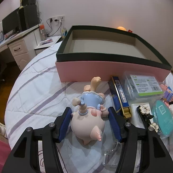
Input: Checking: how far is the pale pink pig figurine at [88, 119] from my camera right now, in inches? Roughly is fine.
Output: 3in.
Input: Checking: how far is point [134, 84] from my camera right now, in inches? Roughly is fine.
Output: 5in.
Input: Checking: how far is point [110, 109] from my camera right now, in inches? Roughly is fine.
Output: 4in.
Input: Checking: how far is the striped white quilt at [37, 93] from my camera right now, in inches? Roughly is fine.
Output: 5in.
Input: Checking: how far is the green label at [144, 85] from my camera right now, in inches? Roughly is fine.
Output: 5in.
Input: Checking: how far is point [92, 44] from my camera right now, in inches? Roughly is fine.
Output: 10in.
